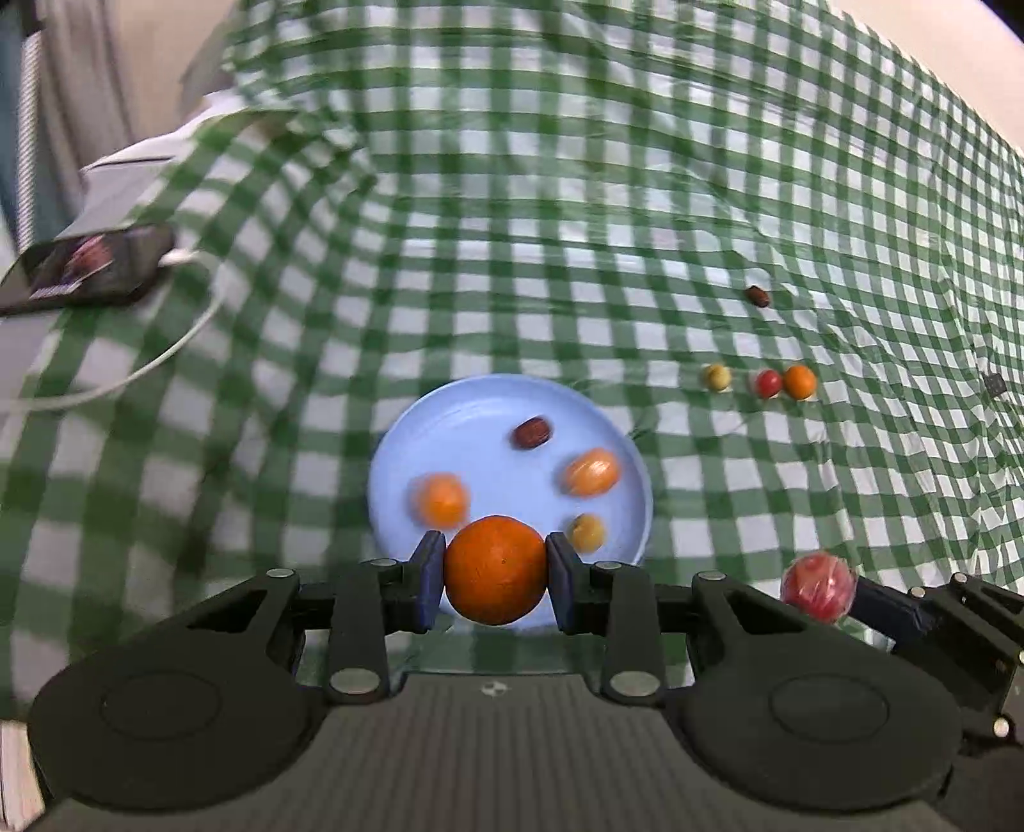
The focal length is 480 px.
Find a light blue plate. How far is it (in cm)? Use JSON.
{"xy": [460, 429], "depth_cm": 37.0}
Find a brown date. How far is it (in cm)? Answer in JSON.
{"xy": [535, 431], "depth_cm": 36.4}
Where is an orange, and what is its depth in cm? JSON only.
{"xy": [496, 561], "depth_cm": 13.1}
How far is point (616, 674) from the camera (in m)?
0.06
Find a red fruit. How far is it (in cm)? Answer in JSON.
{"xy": [819, 585], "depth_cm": 14.5}
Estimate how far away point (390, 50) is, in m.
0.43
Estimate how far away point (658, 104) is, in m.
0.48
